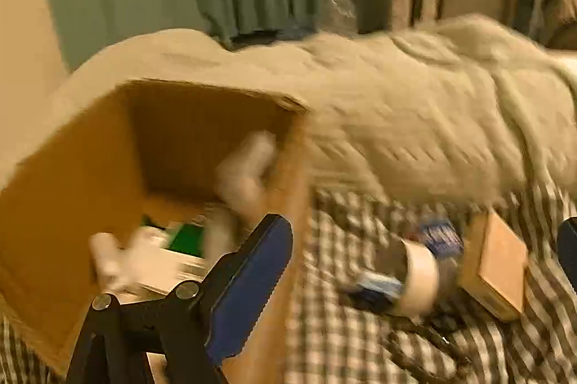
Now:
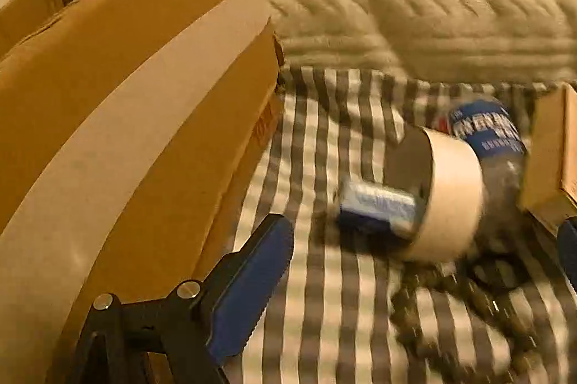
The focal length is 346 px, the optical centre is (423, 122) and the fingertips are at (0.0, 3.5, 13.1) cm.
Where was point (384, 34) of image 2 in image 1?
[373, 171]
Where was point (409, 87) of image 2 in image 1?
[389, 207]
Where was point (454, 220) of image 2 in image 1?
[421, 293]
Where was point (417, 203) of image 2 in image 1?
[400, 283]
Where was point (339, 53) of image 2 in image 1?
[343, 182]
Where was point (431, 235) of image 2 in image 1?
[407, 301]
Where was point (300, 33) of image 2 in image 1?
[318, 167]
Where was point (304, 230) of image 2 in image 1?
[328, 296]
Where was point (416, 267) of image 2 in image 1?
[398, 319]
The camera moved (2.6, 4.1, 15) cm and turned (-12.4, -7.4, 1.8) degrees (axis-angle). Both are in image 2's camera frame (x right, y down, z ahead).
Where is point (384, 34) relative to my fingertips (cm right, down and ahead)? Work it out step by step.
In image 1: (373, 171)
Lens distortion: too large to triangulate
Depth ≈ 26.8 cm
Right of the camera ≈ -3.1 cm
Down from the camera ≈ -7.1 cm
From the fingertips = (right, down, depth) − fingertips = (-3.1, -7.1, 26.8) − (0.0, 3.5, 13.1) = (-3.1, -10.6, 13.7) cm
Is that point where the fingertips would close? no
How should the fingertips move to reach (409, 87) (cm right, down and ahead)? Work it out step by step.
In image 1: (389, 207)
Lens distortion: too large to triangulate
Depth ≈ 27.7 cm
Right of the camera = (x − centre x) × depth ÷ focal length = (409 − 423) × 27.7 ÷ 346 = -1.1 cm
Down from the camera = (y − centre y) × depth ÷ focal length = (87 − 122) × 27.7 ÷ 346 = -2.8 cm
From the fingertips = (right, down, depth) − fingertips = (-1.1, -2.8, 27.7) − (0.0, 3.5, 13.1) = (-1.1, -6.3, 14.6) cm
Is that point where the fingertips would close? no
